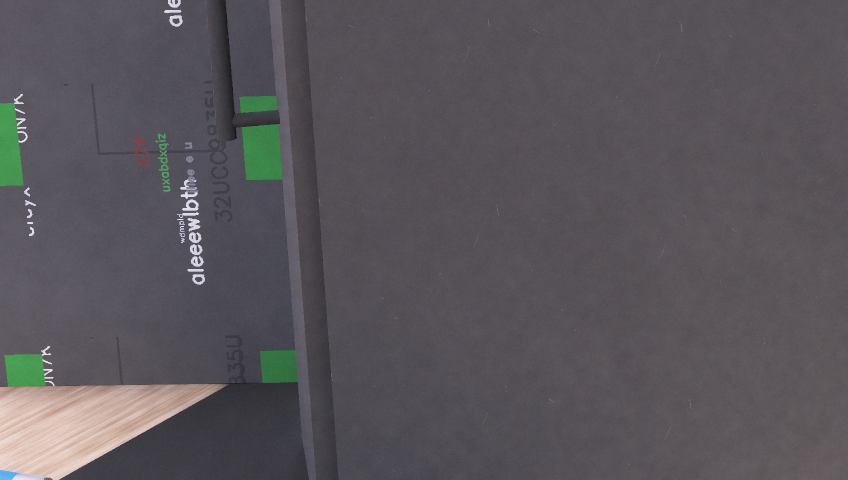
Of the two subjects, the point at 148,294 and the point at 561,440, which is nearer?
the point at 561,440

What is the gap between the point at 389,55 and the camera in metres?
1.208

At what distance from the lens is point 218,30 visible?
1.351 metres

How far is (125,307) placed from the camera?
5.110ft

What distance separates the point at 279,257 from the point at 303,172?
29.3cm

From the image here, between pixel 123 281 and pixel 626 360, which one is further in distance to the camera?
pixel 123 281

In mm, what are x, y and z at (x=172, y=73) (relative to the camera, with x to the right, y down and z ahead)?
(-153, -101, 1506)

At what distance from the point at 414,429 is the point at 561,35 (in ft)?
0.743

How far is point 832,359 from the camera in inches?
46.40

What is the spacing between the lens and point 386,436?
4.182ft

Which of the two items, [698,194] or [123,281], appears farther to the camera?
[123,281]

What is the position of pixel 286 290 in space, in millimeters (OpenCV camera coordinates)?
(-86, 31, 1543)

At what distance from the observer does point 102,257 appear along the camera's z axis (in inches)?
60.97

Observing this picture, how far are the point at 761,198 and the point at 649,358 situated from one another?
10.2 centimetres

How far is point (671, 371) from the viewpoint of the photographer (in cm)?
120.9

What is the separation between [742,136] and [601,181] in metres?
0.074

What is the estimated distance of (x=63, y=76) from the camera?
1.514m

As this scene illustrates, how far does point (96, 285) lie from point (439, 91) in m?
0.422

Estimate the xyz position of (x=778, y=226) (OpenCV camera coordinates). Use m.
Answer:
(0.167, -0.006, 1.167)

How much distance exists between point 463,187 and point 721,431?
0.174m

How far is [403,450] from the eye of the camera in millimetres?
1274
